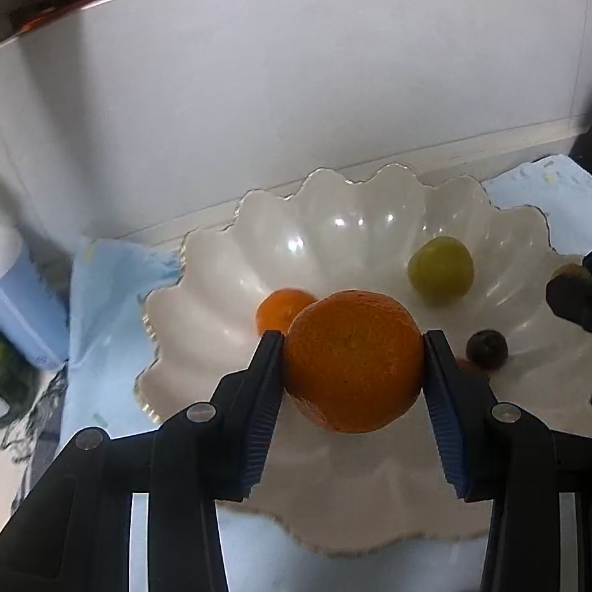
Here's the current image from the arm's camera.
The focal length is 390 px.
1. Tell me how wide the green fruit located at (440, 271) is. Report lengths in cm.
4.6 cm.
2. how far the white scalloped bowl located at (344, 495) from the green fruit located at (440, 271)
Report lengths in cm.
15.9 cm.
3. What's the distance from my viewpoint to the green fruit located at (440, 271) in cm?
26.5 cm.
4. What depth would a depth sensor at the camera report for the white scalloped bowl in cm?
17.0 cm.
